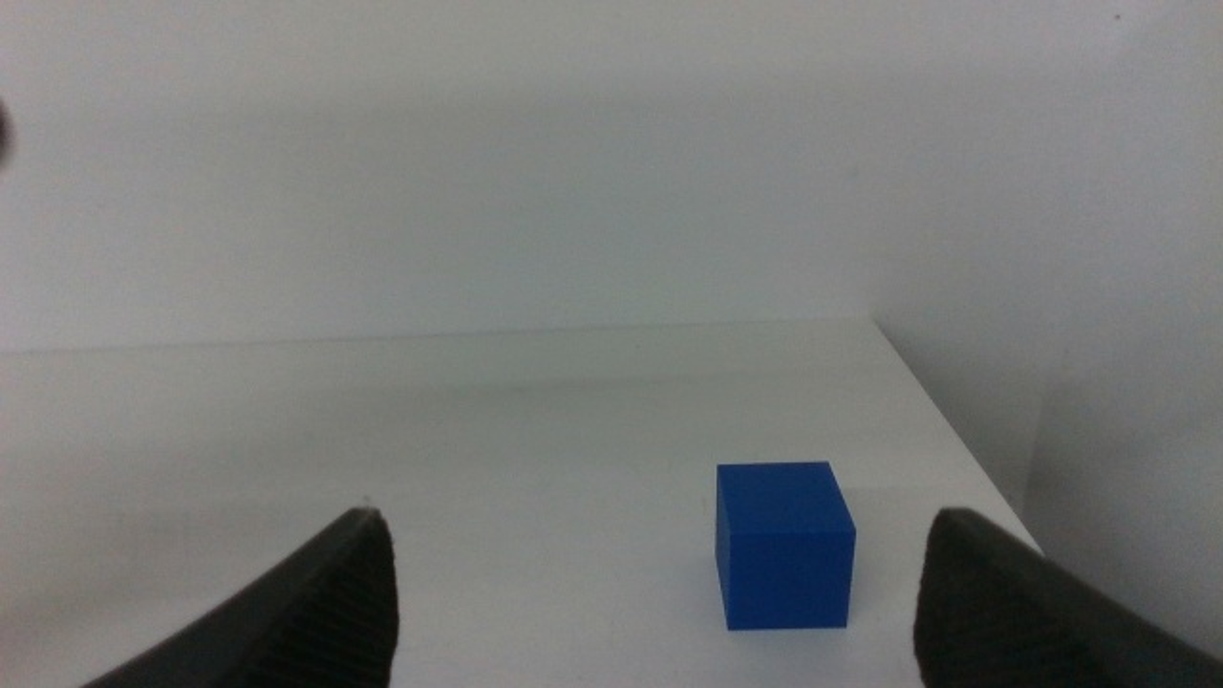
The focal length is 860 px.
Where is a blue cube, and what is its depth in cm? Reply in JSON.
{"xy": [784, 545], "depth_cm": 33.9}
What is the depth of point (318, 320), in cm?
65.4
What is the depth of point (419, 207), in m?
0.617
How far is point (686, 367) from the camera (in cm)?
59.9
